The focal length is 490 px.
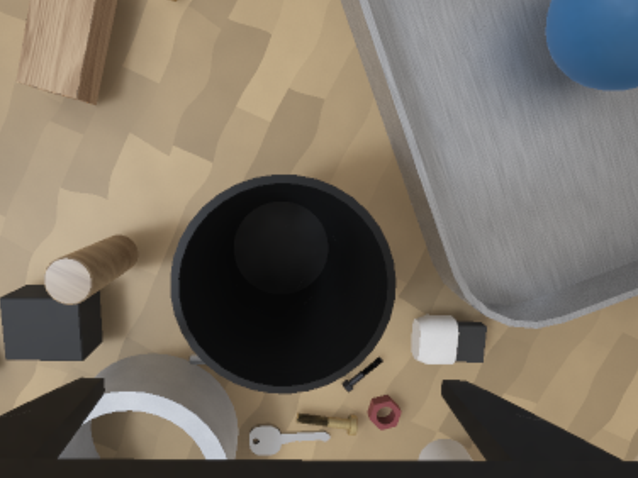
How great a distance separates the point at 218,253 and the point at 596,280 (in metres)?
0.201

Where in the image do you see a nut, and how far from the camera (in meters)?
[389, 417], 0.282 meters

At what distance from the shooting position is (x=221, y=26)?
0.248m

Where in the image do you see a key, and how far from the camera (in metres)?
[277, 438], 0.278 metres

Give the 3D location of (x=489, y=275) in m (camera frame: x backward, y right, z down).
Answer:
(-0.275, 0.092, 0.020)

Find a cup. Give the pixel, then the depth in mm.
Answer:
(282, 283), 265 mm

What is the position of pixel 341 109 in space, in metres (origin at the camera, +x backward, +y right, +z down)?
(-0.259, 0.011, -0.067)

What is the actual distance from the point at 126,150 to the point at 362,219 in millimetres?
144

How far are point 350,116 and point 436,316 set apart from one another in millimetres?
116

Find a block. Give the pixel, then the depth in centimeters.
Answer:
[48, 326], 23.2 centimeters

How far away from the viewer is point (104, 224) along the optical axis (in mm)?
256

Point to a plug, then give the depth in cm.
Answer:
[447, 339], 26.1 cm

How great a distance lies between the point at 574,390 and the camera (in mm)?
293

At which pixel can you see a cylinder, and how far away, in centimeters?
(89, 268), 19.3 centimeters

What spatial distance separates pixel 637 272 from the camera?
10.54 inches

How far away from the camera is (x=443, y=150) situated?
10.37 inches

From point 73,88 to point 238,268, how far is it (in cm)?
11.7

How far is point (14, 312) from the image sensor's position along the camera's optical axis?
229 mm

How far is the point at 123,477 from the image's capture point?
0.202 ft

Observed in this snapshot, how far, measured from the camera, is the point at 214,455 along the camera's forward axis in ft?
0.752
